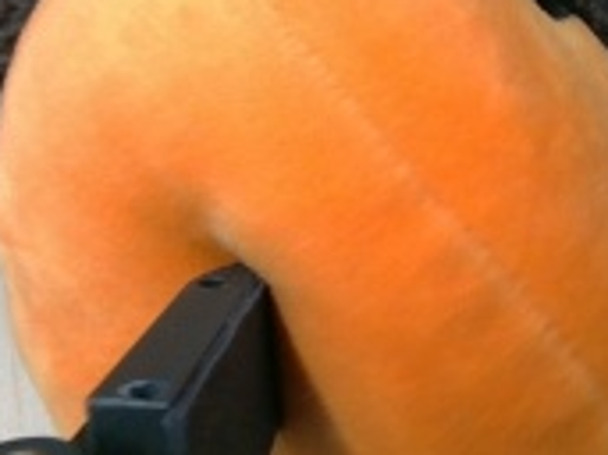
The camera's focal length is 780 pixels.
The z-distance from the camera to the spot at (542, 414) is 8 centimetres.
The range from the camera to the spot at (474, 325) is 8 centimetres.
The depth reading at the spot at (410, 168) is 8 centimetres.
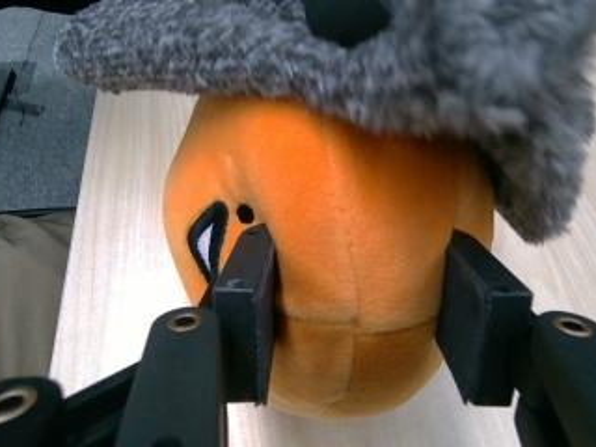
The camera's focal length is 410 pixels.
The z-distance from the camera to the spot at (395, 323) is 8 centimetres.
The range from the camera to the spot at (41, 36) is 136 centimetres.
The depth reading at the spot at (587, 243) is 24 centimetres.
